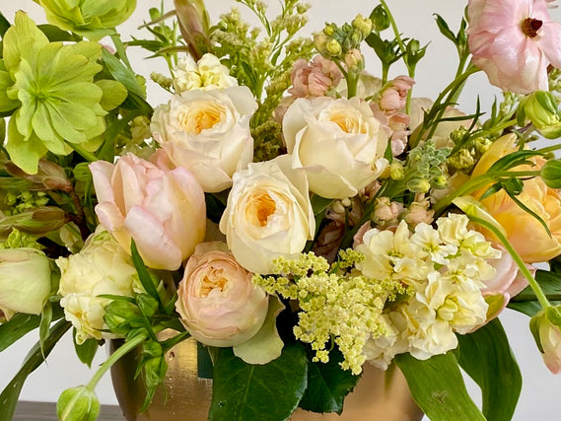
[INFO] the floral arrangement near (296, 207) depth (from camera): 69.2 centimeters
[INFO] the green hellebore flower near (44, 93) depth value: 72.7 centimeters
[INFO] spatial distance the floral arrangement near (296, 207) to the green hellebore flower near (44, 93): 14.3 centimeters
[INFO] point (243, 371) observed depth: 72.0 centimeters
[INFO] range point (244, 383) to point (159, 240): 8.3 centimeters
[INFO] point (244, 383) observed depth: 71.6 centimeters
